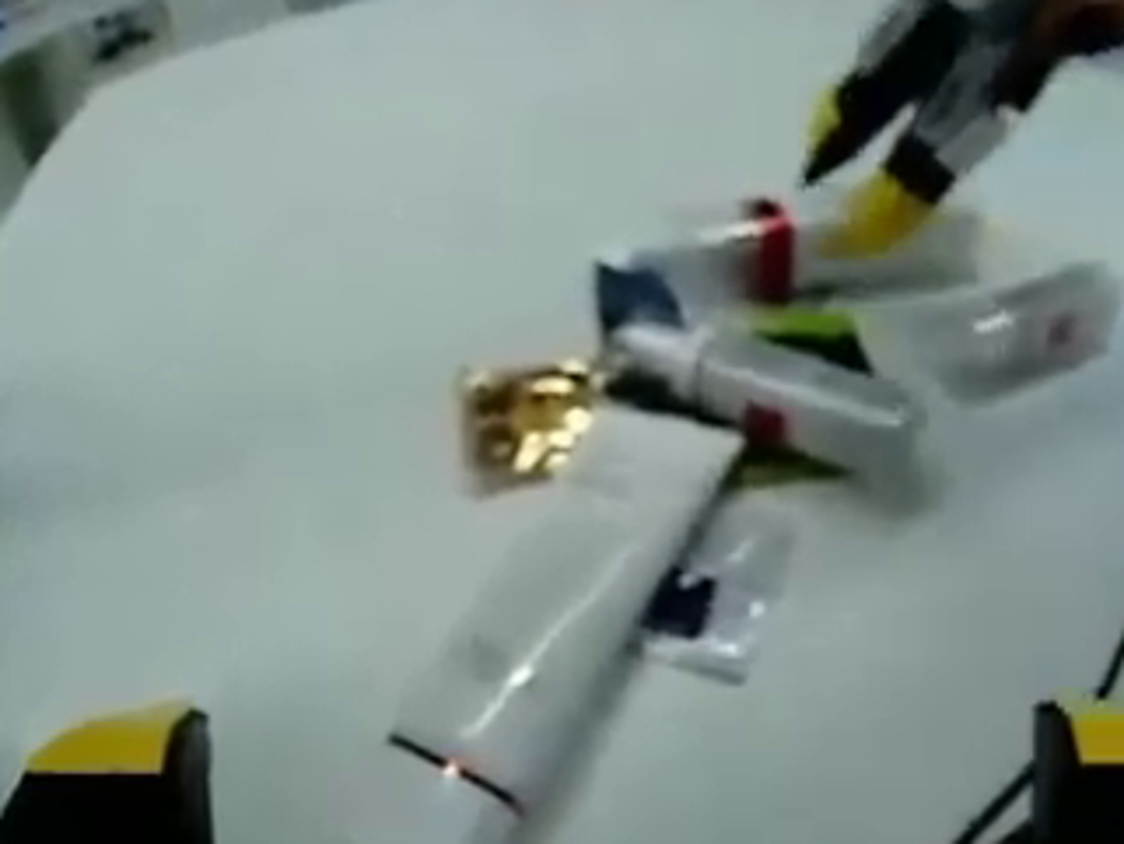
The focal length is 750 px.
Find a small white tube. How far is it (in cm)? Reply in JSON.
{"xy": [491, 719], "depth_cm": 18.4}
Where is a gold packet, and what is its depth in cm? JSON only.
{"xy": [530, 414], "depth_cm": 30.4}
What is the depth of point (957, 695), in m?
0.205
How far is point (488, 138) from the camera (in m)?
0.519
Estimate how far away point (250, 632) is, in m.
0.237
